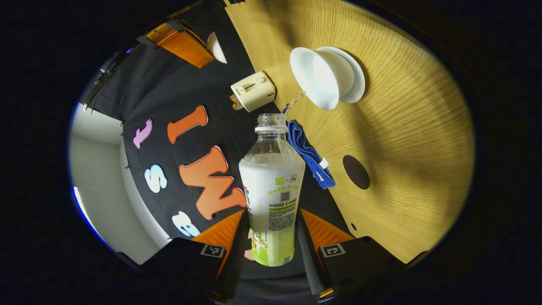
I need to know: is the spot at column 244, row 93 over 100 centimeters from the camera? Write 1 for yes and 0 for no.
0
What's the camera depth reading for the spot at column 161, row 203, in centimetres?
63.1
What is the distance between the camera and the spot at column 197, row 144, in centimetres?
65.1
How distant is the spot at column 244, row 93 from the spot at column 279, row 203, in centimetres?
48.3
